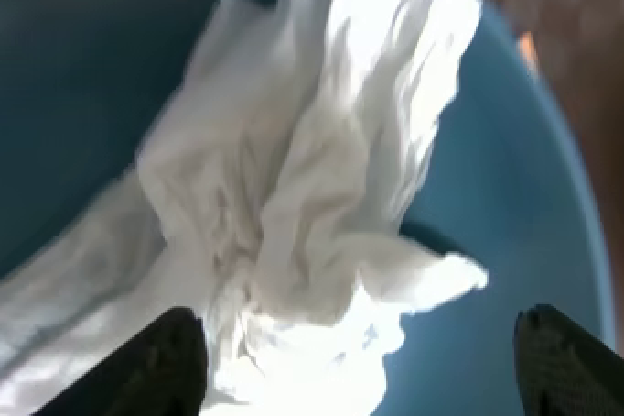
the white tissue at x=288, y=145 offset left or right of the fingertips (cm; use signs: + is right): -1.3
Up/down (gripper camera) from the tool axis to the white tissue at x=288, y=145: up
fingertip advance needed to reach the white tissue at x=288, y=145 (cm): 4.2
